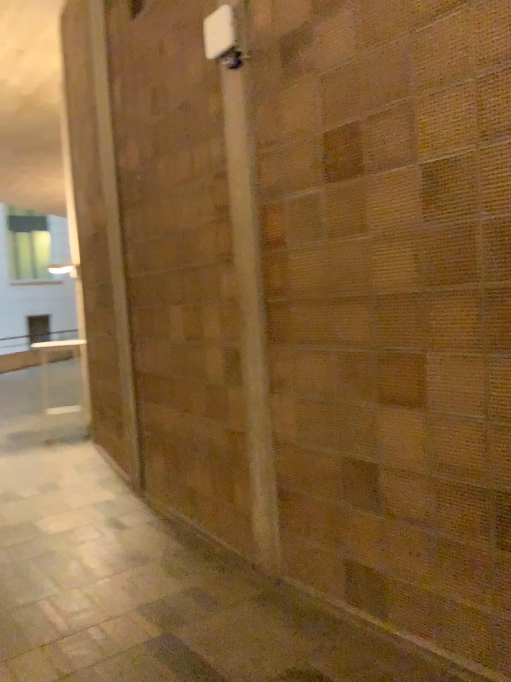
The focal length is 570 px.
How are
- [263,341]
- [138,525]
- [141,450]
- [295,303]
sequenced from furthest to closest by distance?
[141,450]
[138,525]
[263,341]
[295,303]

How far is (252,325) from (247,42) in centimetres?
145

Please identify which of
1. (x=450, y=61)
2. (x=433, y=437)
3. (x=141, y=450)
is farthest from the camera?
(x=141, y=450)

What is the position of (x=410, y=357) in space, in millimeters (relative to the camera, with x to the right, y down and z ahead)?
(636, 75, 2381)

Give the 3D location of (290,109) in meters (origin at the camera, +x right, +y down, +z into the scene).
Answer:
(0.16, -1.10, 2.75)

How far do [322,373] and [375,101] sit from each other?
1.23m

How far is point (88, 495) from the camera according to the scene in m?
4.84

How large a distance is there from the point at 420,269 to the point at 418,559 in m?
1.22

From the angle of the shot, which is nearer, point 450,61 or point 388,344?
point 450,61

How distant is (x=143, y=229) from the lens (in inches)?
166

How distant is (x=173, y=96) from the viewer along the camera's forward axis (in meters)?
3.63

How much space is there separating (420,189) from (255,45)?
127cm

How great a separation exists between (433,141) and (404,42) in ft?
1.39

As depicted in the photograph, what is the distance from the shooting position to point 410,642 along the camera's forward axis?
2.49 metres

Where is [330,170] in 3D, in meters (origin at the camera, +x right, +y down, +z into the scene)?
(0.33, -0.76, 2.61)

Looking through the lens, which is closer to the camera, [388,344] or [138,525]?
[388,344]

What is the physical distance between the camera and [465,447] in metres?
2.23

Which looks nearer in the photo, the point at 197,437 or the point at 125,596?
the point at 125,596

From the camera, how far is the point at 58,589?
3.25m

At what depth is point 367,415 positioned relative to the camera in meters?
2.58

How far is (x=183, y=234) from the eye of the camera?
3688mm

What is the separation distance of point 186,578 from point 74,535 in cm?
113

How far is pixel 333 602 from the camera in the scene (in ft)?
9.28
